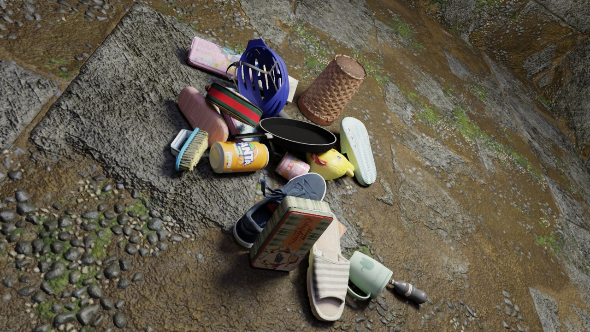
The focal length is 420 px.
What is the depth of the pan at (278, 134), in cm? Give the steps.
Opposite edges: (231, 135), (336, 141)
Physical size across the view: about 29.1 cm
Apparent size = sqrt((336 - 231)^2 + (141 - 135)^2) = 105 px
Distance from the camera = focal length * physical size / apparent size = 420 * 29.1 / 105 = 116.4 cm
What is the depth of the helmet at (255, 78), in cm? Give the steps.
Opposite edges: (241, 55), (286, 102)
Physical size across the view: about 18.9 cm
Apparent size = sqrt((286 - 241)^2 + (102 - 55)^2) = 65 px
Distance from the camera = focal length * physical size / apparent size = 420 * 18.9 / 65 = 122.1 cm
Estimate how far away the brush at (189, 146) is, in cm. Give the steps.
Opposite edges: (187, 129), (187, 170)
Physical size across the view: about 10.1 cm
Apparent size = 170 - 129 = 41 px
Distance from the camera = focal length * physical size / apparent size = 420 * 10.1 / 41 = 103.5 cm
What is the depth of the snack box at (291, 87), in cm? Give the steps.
Opposite edges: (258, 81), (293, 98)
Physical size across the view: about 12.9 cm
Apparent size = sqrt((293 - 258)^2 + (98 - 81)^2) = 39 px
Distance from the camera = focal length * physical size / apparent size = 420 * 12.9 / 39 = 138.9 cm
